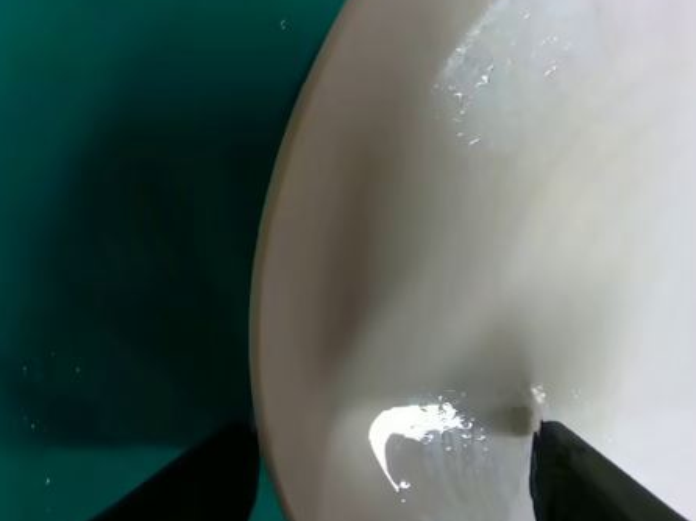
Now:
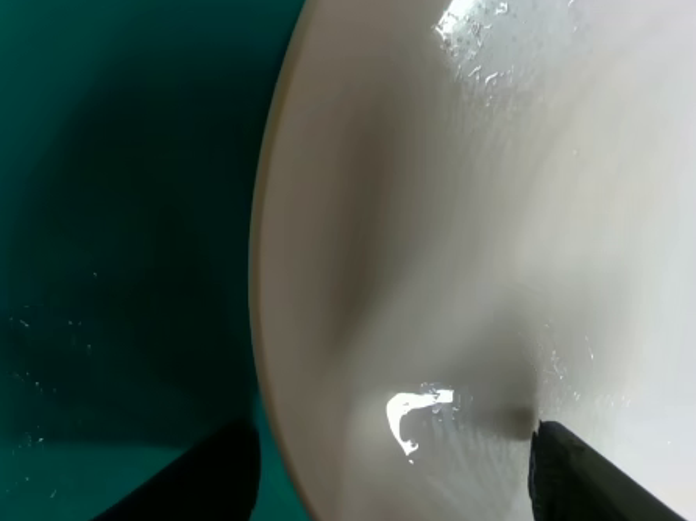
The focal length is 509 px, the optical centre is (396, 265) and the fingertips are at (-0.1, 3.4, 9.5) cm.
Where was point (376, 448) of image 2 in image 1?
[366, 475]
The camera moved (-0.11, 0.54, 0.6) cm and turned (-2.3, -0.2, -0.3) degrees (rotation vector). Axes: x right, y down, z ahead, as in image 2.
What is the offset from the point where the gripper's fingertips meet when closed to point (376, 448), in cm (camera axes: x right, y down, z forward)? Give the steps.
In image 1: (366, 475)
Lens distortion: small
Corrected for the turn = (366, 475) rotated by (2.3, 0.2, 0.3) degrees = (367, 451)
Parallax in x = 367 - 376 = -9 px, too small to triangulate
Estimated depth ≈ 9.4 cm
Right of the camera = (x - centre x) · depth / focal length = (376 - 396) · 9.4 / 509 = -0.4 cm
Down from the camera = (y - centre y) · depth / focal length = (448 - 265) · 9.4 / 509 = 3.4 cm
From the fingertips = (right, down, depth) - fingertips = (-0.4, 3.4, 9.4) - (-0.1, 3.4, 9.5) = (-0.3, 0.0, -0.1) cm
Between the fingers? yes
